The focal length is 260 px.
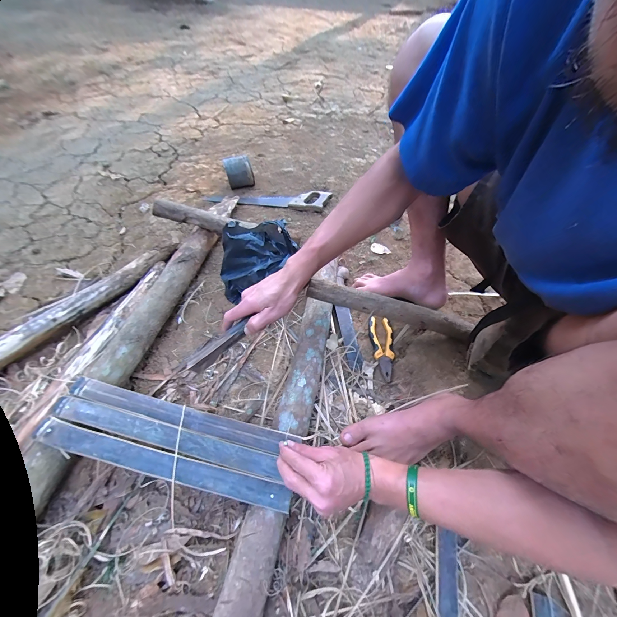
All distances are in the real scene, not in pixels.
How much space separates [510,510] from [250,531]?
30.8 centimetres

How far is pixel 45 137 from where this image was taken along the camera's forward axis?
1.278 m

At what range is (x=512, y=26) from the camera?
0.174m

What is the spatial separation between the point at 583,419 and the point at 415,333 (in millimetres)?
473

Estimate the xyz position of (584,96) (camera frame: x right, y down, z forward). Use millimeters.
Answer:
(172, -132, 164)

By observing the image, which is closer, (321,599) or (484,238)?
(321,599)

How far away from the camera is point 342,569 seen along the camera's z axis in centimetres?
37.1

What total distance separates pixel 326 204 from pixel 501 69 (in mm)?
719

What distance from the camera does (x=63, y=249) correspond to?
798 millimetres

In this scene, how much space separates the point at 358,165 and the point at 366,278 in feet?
1.907

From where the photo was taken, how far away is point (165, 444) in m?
0.403

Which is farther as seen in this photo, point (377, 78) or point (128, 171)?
point (377, 78)

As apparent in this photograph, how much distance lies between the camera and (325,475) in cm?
33.2

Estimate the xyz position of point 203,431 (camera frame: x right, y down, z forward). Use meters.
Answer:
(-0.165, 0.193, 0.415)

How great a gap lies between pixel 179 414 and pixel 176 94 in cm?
202.1

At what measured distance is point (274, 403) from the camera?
1.628 feet

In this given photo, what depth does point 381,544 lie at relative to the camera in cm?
36.1

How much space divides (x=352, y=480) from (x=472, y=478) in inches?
5.48

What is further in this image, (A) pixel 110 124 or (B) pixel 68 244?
(A) pixel 110 124

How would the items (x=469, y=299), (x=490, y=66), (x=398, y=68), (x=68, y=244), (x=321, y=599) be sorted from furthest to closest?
(x=68, y=244), (x=469, y=299), (x=398, y=68), (x=321, y=599), (x=490, y=66)

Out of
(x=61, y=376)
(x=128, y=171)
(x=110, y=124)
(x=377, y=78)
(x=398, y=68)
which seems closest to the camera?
(x=398, y=68)

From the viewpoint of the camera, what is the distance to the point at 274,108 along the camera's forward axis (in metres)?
1.415

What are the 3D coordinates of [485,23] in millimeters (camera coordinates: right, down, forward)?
(126, -204, 189)
